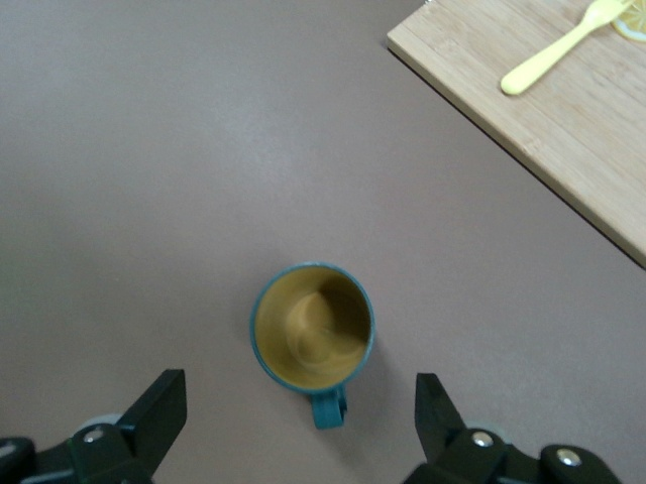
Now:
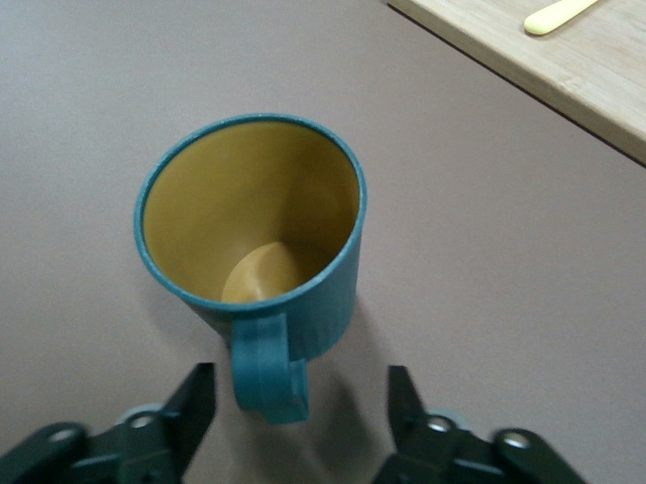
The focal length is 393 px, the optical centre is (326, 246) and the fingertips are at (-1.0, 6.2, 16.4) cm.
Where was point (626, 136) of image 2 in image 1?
[568, 194]
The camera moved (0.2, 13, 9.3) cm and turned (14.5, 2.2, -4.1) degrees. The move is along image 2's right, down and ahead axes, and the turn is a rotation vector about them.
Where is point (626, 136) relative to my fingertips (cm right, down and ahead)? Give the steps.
In image 1: (568, 194)
Lens distortion: small
Without the rotation = (568, 194) rotated by (-14.5, -2.2, 4.1) degrees = (548, 311)
Shift in y = 311 - 136 = 175 px
Pixels from centre = 311 - 246 = 65 px
Depth = (focal length · move down - pixels from centre · move ahead) / shift = (393 · 13 - 65 · 9.3) / 175 = (5109 - 604.5) / 175 = 4504.5 / 175 = 25.7 cm
Right of the camera ≈ 19.9 cm
Down from the camera ≈ -7.3 cm
From the fingertips = (right, down, depth) - fingertips = (19.9, -7.3, 25.7) - (-1.0, 6.2, 16.4) = (20.9, -13.5, 9.3) cm
Between the fingers? no
